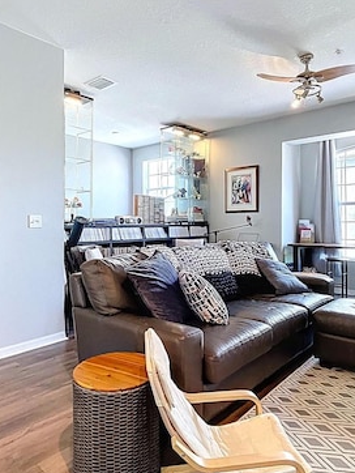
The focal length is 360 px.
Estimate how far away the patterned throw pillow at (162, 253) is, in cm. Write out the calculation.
Edges: (139, 250), (178, 258)
Actual size ≈ 32.1 cm
Apparent size = √((178 - 139)² + (258 - 250)²) = 40 px
Depth = focal length × actual size / apparent size = 360 × 32.1 / 40 = 288.9 cm
